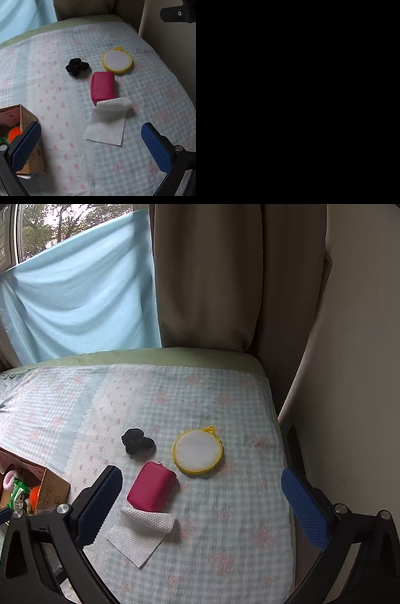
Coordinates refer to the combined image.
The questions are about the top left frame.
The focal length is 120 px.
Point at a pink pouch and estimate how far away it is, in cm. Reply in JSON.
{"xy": [103, 86], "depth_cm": 33.2}
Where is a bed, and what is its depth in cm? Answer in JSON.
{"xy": [159, 90], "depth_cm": 35.5}
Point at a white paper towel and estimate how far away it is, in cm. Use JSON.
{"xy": [108, 123], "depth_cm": 31.7}
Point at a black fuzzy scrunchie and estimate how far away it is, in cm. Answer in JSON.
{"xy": [77, 66], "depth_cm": 38.1}
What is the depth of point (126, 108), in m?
0.31
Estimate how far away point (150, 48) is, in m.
0.46
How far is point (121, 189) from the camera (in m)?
0.22
